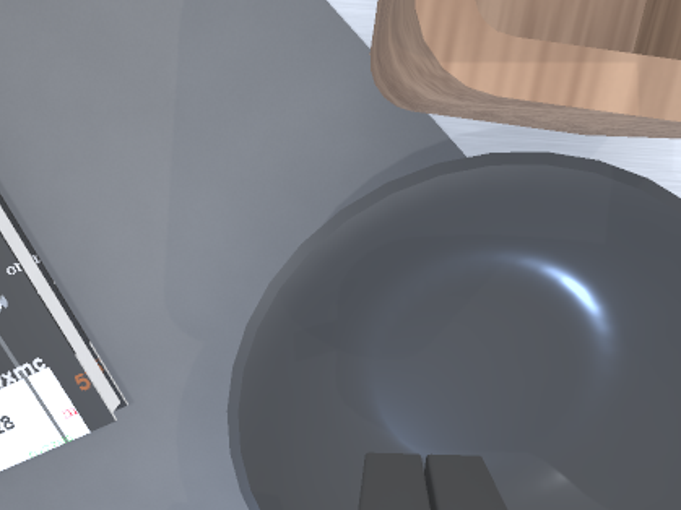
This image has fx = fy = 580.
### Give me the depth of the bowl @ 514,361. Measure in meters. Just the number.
0.185

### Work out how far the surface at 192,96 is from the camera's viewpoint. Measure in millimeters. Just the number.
169

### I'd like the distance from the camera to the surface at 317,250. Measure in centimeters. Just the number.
14.7

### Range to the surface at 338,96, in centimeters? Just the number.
17.0

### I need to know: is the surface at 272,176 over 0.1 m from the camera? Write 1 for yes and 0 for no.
1

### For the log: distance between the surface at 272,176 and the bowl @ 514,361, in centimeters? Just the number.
9.6

